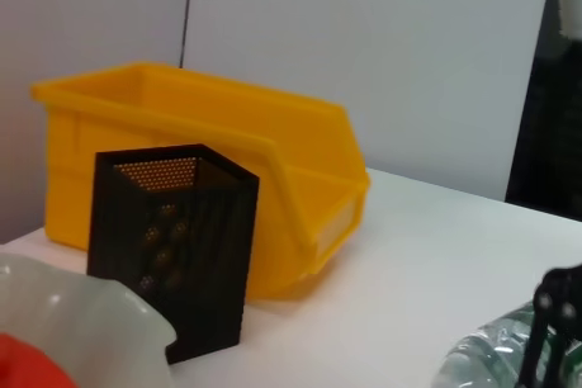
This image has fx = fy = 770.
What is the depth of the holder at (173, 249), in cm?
44.9
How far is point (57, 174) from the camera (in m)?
0.554
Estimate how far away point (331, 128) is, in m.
0.622
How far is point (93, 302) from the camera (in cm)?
40.9
